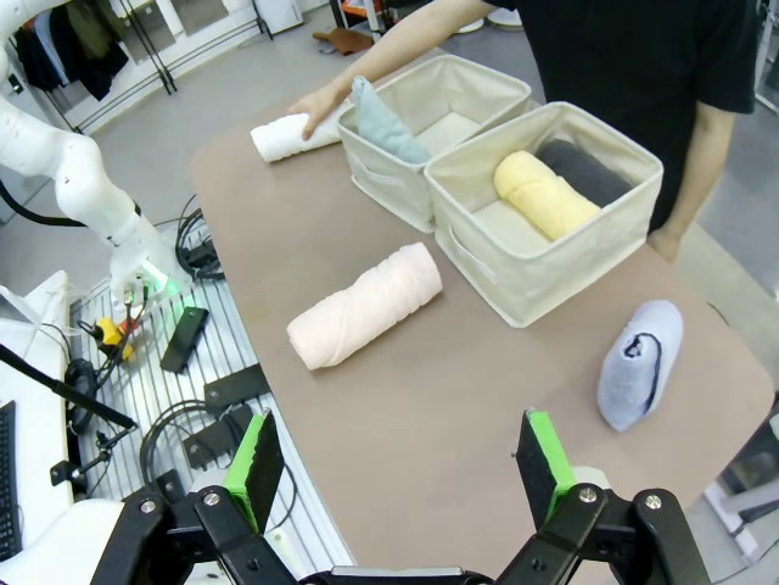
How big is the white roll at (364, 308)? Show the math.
Physical size ≈ 21.2 cm
Opposite edges: (299, 352), (433, 263)
Size in pixels = sqrt((433 - 299)^2 + (352 - 263)^2) = 161 px
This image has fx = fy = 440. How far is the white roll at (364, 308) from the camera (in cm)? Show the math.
Distance from the camera = focal length * physical size / size in pixels = 440 * 21.2 / 161 = 57.9 cm
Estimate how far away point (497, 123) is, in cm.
64.4
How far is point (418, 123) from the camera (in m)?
0.805
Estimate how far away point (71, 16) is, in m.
2.381
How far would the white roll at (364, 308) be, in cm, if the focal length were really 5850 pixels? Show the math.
Distance from the camera = focal length * physical size / size in pixels = 5850 * 21.2 / 161 = 770.3 cm
